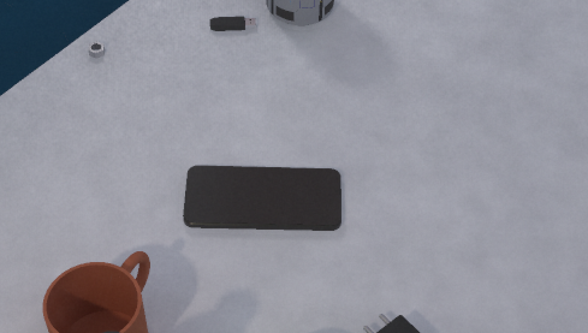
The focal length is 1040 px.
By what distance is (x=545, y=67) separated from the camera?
44.88 inches

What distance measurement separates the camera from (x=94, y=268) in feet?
2.871

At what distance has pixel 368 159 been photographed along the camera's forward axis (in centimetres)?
105.1

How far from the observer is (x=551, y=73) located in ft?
3.722

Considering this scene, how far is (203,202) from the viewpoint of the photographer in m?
1.001

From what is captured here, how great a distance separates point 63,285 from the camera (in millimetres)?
871

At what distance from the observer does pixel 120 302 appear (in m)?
0.912

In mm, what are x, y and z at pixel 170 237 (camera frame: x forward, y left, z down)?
(984, 117, 67)

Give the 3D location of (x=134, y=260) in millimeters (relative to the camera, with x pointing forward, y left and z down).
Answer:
(886, 136, 80)

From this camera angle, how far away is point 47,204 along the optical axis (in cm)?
100.6

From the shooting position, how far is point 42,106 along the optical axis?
1.086 meters
